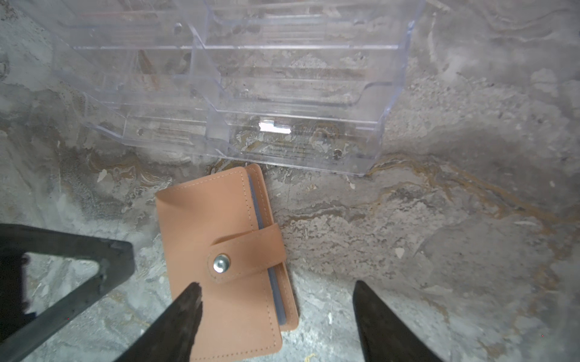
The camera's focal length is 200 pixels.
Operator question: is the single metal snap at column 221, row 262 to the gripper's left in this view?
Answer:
yes
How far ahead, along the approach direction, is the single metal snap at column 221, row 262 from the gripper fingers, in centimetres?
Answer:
2.6
